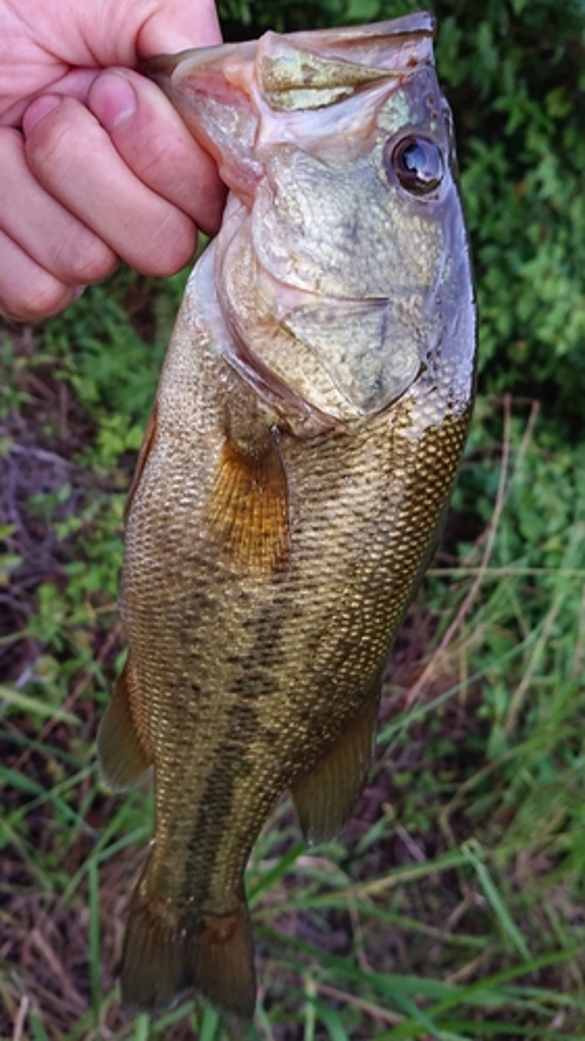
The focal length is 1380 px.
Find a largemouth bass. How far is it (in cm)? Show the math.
Location: (284, 471)
Edges: (200, 987), (367, 30)
Size in pixels = sqrt((367 - 200)^2 + (987 - 30)^2) = 971 px
Real size ≈ 30.0 cm
Depth = focal length * real size / size in pixels = 1380 * 30.0 / 971 = 42.6 cm
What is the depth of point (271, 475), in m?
0.423
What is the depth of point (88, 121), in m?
0.421
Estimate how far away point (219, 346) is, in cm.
42.2
